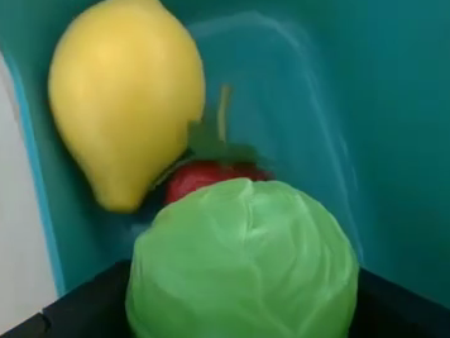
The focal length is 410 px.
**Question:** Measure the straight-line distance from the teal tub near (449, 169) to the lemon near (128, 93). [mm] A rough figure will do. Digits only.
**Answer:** 80

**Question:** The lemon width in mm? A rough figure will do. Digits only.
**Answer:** 44

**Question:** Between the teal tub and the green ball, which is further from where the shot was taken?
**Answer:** teal tub

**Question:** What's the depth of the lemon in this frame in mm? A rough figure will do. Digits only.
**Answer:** 104

